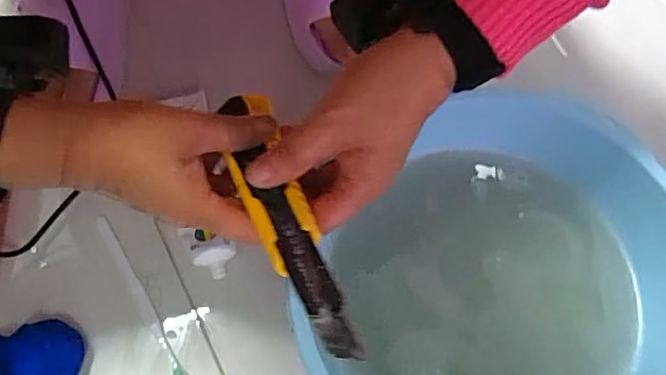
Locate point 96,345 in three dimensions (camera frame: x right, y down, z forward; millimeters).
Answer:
(-201, 134, 468)

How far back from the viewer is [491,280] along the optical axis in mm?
479

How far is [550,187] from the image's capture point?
497 millimetres

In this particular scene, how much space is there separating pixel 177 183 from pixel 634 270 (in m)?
0.370

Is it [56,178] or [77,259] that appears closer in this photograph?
[56,178]

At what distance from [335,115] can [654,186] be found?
0.942 feet

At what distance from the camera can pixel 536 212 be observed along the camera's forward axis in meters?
0.500

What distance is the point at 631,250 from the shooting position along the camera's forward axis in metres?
0.477

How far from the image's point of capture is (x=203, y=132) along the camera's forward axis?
31.1 centimetres

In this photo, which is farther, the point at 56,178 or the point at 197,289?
the point at 197,289

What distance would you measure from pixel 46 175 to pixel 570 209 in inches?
15.82

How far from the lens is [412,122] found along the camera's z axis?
30.2cm

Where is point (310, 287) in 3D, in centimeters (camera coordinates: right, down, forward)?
(-1.2, 5.0, 28.5)

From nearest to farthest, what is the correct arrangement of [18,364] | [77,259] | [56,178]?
1. [56,178]
2. [18,364]
3. [77,259]

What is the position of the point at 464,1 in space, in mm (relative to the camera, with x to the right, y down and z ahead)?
(61, -87, 283)

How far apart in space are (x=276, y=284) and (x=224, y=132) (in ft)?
0.663

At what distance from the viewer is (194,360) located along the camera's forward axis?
46.8cm

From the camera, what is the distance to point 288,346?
0.475 m

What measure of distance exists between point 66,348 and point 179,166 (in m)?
0.237

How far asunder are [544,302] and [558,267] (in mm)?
33

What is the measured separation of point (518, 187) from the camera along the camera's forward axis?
19.81 inches

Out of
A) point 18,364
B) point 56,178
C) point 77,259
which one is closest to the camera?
point 56,178

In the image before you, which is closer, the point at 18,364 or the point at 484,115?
the point at 18,364
